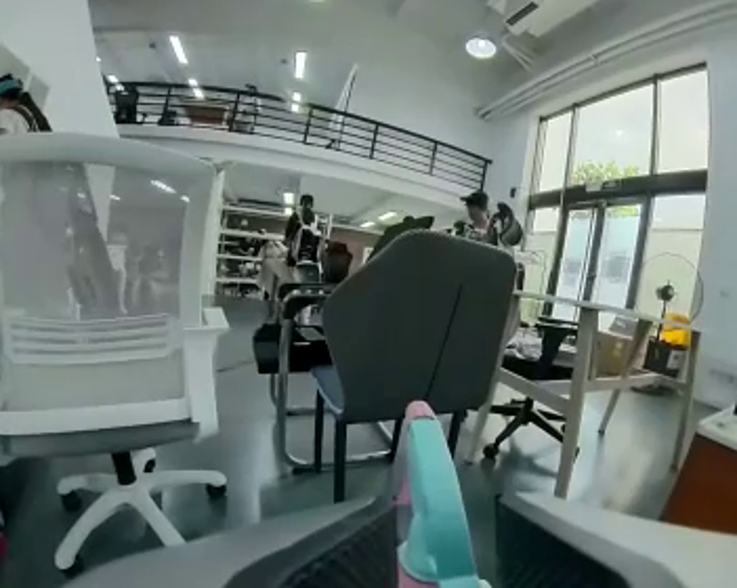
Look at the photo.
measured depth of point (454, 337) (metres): 0.63
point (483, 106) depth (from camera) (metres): 5.53
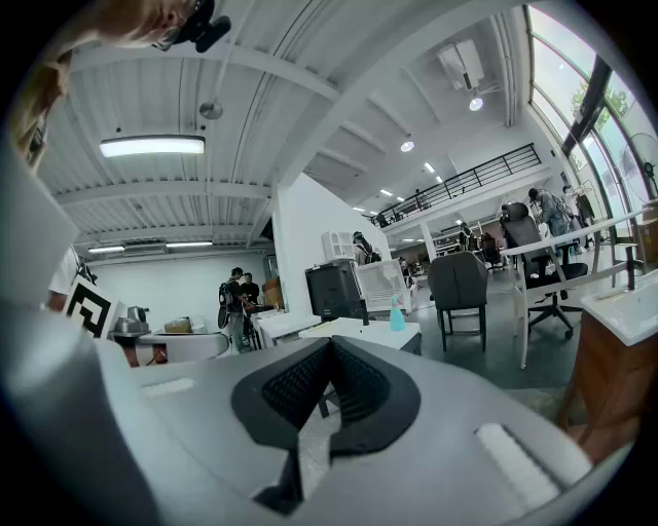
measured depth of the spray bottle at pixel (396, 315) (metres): 0.78
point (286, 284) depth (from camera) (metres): 2.01
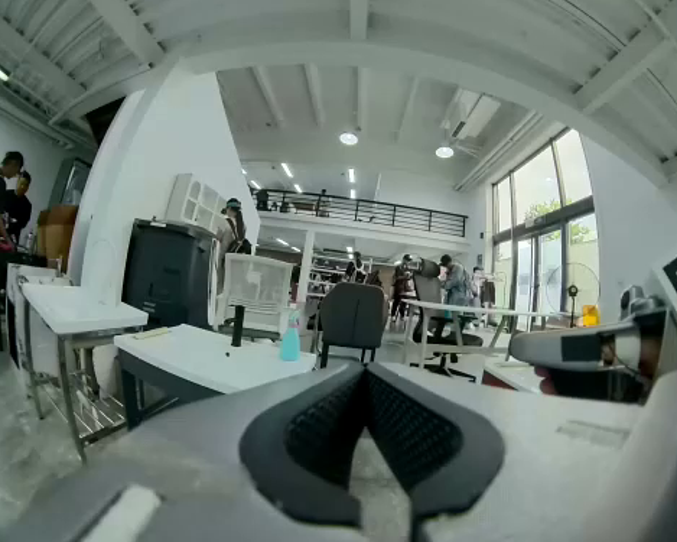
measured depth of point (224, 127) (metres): 3.13
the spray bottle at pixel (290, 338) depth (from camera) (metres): 0.85
